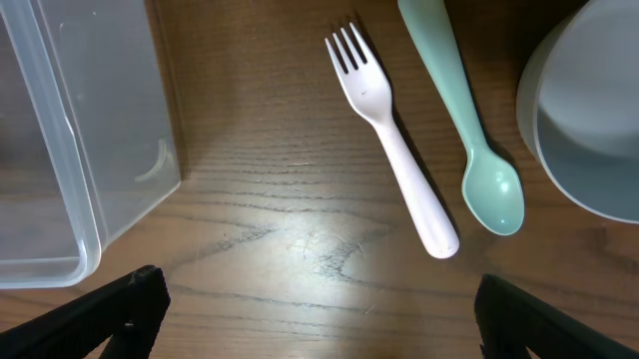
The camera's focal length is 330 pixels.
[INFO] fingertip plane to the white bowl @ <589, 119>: 11 cm
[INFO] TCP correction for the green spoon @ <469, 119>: 9 cm right / 2 cm up
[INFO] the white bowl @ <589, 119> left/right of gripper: right
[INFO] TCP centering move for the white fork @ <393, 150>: 5 cm right / 0 cm up
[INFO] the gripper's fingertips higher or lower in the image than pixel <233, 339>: higher
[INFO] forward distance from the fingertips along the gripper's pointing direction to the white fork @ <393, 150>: 12 cm
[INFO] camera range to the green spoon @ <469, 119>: 19 cm
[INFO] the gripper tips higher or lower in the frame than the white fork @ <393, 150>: lower
